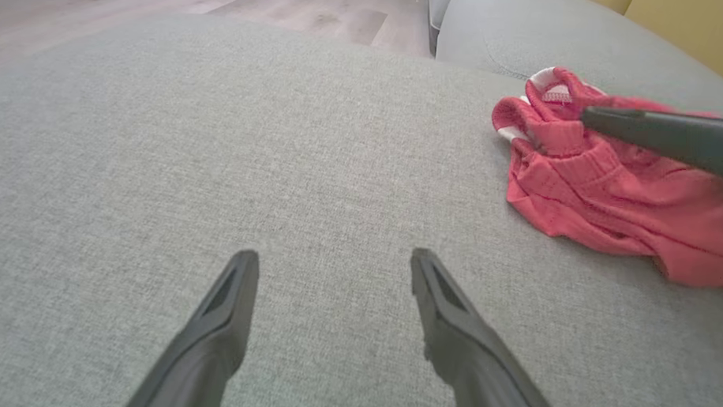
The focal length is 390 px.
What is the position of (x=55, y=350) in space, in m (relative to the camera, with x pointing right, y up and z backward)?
(-0.113, -0.054, -0.128)

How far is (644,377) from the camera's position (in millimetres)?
160

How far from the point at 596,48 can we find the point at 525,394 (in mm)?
803

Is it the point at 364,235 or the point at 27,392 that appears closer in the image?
the point at 27,392

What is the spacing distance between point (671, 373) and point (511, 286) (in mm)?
73

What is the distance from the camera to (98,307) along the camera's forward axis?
141 mm

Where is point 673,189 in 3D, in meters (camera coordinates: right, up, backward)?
(0.153, 0.007, -0.196)

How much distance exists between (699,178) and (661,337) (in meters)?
0.081

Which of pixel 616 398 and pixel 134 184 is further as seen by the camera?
pixel 134 184

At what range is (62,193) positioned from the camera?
0.578 feet

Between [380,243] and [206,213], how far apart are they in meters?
0.085

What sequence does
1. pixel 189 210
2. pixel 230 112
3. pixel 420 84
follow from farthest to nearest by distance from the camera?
pixel 420 84 > pixel 230 112 > pixel 189 210

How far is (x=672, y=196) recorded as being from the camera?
0.194 meters

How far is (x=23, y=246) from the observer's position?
15.3 cm

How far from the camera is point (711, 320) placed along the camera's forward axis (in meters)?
0.187

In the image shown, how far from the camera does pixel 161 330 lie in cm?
13.9

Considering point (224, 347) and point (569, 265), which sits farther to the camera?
point (569, 265)

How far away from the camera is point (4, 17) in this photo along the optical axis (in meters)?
1.266

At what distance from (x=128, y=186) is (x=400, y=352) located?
0.500 ft

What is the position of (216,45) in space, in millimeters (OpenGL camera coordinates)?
(-132, 144, -350)

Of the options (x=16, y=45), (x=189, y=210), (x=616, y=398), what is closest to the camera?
(x=616, y=398)

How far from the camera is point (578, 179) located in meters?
0.206

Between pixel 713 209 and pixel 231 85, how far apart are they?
291 millimetres
